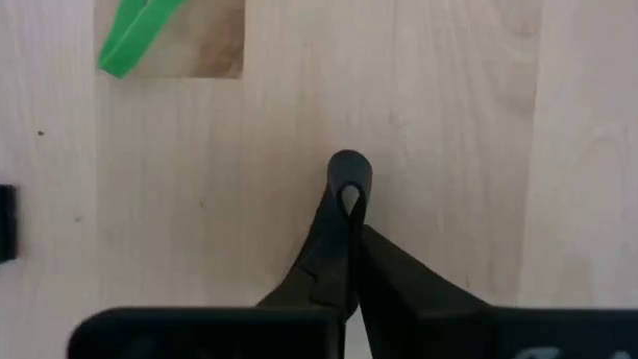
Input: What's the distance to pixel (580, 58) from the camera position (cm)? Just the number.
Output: 10.8
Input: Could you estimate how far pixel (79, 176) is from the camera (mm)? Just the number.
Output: 107
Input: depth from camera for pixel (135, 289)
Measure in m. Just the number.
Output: 0.112
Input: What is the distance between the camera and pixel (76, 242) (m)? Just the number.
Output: 0.110
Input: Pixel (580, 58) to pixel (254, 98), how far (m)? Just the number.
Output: 0.105
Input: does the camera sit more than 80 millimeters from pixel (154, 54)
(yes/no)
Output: Yes.
